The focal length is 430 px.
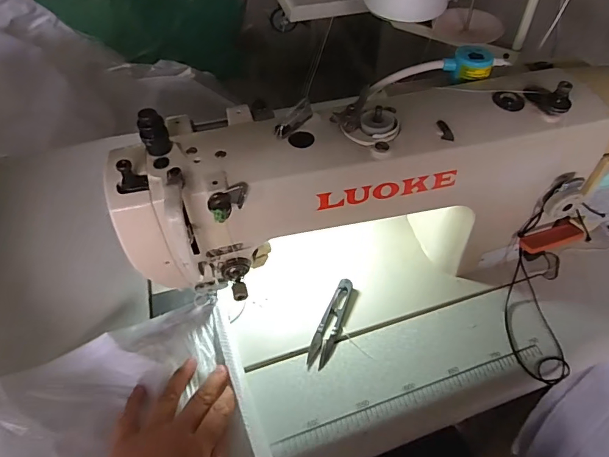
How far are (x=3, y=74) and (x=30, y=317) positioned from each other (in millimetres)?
1116

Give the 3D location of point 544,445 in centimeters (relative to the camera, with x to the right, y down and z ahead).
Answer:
(36.6, 32.6, 64.3)

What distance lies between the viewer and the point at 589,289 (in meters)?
0.515

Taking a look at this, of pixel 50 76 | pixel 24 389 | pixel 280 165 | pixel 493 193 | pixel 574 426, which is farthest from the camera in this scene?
pixel 50 76

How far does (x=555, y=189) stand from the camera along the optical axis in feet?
1.341

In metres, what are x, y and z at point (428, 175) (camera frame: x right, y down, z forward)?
(0.108, -0.047, 0.360)

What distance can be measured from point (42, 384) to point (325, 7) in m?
0.913

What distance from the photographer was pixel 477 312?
0.491 metres

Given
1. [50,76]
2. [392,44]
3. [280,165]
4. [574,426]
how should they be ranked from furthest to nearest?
[50,76]
[392,44]
[574,426]
[280,165]

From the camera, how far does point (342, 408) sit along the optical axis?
442 mm

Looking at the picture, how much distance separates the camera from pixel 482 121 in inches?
13.97

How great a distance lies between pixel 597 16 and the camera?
0.829 metres

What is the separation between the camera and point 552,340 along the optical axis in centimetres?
46.3

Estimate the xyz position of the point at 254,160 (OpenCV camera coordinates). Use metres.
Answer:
(-0.037, -0.055, 0.341)

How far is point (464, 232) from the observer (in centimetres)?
45.3

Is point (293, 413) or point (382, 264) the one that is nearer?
point (293, 413)

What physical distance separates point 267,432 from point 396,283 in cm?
20.9

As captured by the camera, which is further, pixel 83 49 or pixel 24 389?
pixel 83 49

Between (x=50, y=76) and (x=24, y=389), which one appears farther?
(x=50, y=76)

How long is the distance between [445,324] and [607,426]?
13.39 inches

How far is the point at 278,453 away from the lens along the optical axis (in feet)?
1.367

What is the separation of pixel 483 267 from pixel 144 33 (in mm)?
2607

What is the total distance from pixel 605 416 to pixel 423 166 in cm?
52.2
